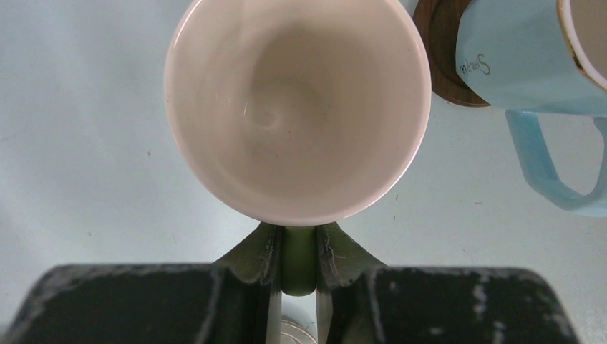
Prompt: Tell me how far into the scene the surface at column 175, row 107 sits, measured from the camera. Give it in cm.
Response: Maybe 8.9 centimetres.

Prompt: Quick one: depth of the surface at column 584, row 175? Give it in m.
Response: Looks like 0.210 metres.

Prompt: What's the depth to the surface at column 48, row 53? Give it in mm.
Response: About 215 millimetres.

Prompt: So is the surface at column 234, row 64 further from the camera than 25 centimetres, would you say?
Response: No.

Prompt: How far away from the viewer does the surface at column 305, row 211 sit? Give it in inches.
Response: Estimated at 3.9 inches.

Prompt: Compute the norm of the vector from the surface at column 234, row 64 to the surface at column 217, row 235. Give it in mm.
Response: The distance is about 153 millimetres.

